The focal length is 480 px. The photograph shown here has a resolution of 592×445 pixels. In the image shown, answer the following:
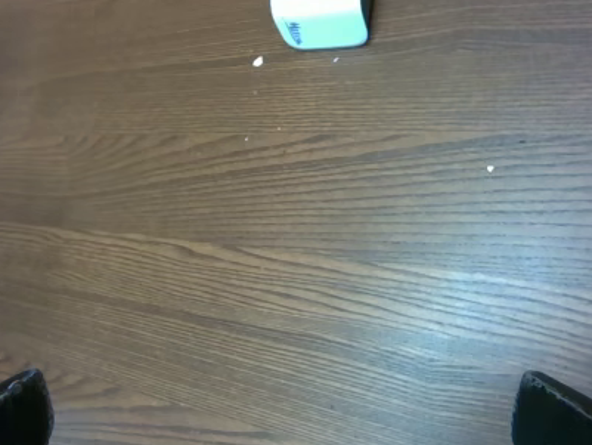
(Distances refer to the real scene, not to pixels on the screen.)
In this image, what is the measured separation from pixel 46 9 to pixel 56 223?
0.347 meters

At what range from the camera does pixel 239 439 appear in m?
0.440

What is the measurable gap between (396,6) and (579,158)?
0.224 meters

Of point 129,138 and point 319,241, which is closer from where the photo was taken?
point 319,241

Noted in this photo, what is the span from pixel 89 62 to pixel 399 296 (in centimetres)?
51.4

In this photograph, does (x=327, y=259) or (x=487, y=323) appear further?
(x=327, y=259)

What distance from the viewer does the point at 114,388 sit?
507 millimetres

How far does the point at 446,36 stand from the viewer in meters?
0.447

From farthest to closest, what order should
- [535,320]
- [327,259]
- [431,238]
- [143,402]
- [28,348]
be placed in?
1. [28,348]
2. [143,402]
3. [327,259]
4. [431,238]
5. [535,320]

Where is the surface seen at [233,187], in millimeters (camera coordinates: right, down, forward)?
(-65, -37, 502)

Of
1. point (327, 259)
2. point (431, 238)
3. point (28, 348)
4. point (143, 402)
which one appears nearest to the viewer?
point (431, 238)

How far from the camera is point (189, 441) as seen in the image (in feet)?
1.507

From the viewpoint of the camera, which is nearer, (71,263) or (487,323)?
(487,323)

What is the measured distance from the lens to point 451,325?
1.288 feet

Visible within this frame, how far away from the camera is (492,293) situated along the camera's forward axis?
1.267 ft

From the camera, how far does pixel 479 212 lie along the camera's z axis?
1.322 feet

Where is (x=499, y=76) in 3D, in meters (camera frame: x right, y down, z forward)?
(0.177, -0.127, 0.420)

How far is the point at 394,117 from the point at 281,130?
0.116m

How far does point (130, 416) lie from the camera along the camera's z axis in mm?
491

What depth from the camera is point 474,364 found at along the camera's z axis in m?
0.380

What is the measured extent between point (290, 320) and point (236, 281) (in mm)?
69

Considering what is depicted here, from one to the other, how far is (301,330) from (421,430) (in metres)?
0.129

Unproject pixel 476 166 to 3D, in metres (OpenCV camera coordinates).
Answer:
(0.153, -0.048, 0.412)
